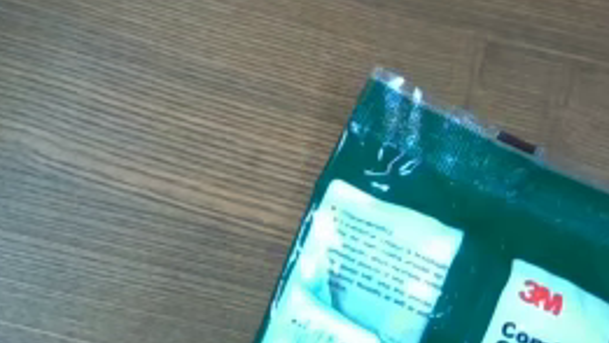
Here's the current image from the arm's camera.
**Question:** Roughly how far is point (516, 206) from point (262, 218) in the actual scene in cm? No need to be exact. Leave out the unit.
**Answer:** 10

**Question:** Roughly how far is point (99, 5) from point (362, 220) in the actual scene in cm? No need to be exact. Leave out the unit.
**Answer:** 13

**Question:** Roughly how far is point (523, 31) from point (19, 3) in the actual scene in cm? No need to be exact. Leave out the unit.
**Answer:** 21

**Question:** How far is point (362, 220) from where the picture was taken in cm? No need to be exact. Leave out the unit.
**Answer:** 29

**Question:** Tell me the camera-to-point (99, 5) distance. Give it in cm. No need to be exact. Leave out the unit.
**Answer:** 30

